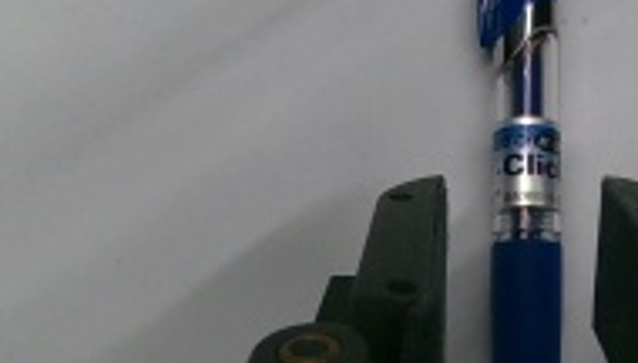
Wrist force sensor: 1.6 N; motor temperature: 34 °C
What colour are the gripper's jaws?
The gripper's jaws are a dark grey, close to black.
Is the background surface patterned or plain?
The background is a plain pale surface with some soft shadows and no printed pattern.
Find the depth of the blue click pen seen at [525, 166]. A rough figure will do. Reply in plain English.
Looks like 12 cm.
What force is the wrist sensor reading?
1.6 N
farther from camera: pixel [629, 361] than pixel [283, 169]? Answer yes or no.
no
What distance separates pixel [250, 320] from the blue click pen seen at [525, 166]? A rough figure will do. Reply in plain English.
~5 cm
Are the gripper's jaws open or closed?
The jaws are open, with a gap between them.
